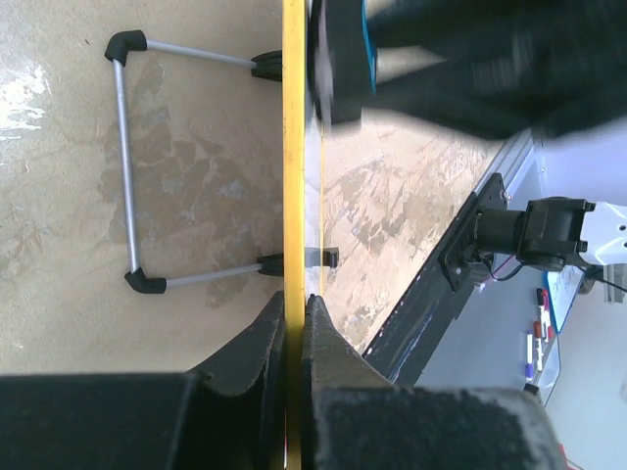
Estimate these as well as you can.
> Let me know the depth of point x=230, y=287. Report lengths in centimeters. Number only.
29.3
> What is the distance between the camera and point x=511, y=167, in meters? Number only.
0.634
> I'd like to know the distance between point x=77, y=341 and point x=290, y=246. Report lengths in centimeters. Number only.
18.6
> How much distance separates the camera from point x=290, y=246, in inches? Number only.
4.4
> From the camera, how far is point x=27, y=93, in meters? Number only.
0.195
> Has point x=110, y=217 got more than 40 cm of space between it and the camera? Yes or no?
no
